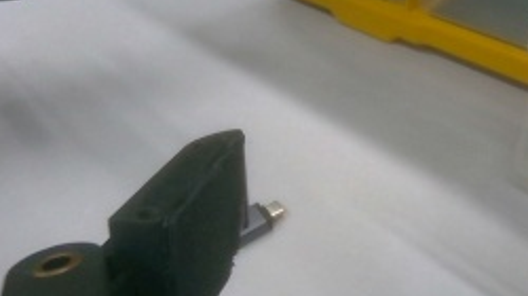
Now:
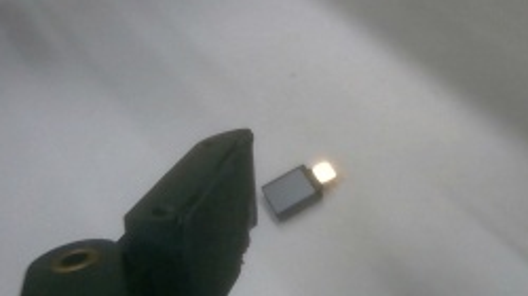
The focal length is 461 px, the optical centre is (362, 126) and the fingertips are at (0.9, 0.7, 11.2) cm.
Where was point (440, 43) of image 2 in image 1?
[370, 113]
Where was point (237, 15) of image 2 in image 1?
[207, 102]
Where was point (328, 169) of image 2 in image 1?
[277, 205]
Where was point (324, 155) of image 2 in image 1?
[274, 197]
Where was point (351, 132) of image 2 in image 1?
[297, 179]
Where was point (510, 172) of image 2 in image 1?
[435, 205]
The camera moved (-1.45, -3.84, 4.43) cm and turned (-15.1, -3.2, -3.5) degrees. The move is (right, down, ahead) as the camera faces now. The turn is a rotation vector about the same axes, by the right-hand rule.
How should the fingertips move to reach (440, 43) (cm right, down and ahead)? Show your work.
In image 1: (370, 113)
Lens distortion: small
Corrected for the turn = (370, 113) rotated by (15.1, 3.2, 3.5) degrees = (402, -11)
Shift in y = -11 − 43 = -54 px
Pixels from centre = -11 − 126 = -137 px
Depth = (focal length × move down − pixels from centre × move ahead) / shift = (461 × (-3.84) − (-137) × 4.43) / (-54) = (-1770.24 − (-606.91)) / (-54) = -1163.33 / (-54) = 21.5 cm
Right of the camera = (x − centre x) × depth / focal length = (440 − 362) × 21.5 / 461 = 3.6 cm
Down from the camera = (y − centre y) × depth / focal length = (43 − 126) × 21.5 / 461 = -3.9 cm
From the fingertips = (right, down, depth) − fingertips = (3.6, -3.9, 21.5) − (0.9, 0.7, 11.2) = (2.7, -4.6, 10.3) cm
If I closed now, would that point be between the fingertips? no
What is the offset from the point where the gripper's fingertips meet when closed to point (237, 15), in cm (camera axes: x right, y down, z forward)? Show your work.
In image 1: (207, 102)
Lens distortion: small
Corrected for the turn = (207, 102) rotated by (15.1, 3.2, 3.5) degrees = (234, -32)
Shift in y = -32 − 15 = -47 px
Pixels from centre = -32 − 126 = -158 px
Depth = (focal length × move down − pixels from centre × move ahead) / shift = (461 × (-3.84) − (-158) × 4.43) / (-47) = (-1770.24 − (-699.94)) / (-47) = -1070.3 / (-47) = 22.8 cm
Right of the camera = (x − centre x) × depth / focal length = (237 − 362) × 22.8 / 461 = -6.2 cm
Down from the camera = (y − centre y) × depth / focal length = (15 − 126) × 22.8 / 461 = -5.5 cm
From the fingertips = (right, down, depth) − fingertips = (-6.2, -5.5, 22.8) − (0.9, 0.7, 11.2) = (-7.1, -6.2, 11.6) cm
If I closed now, would that point be between the fingertips? no
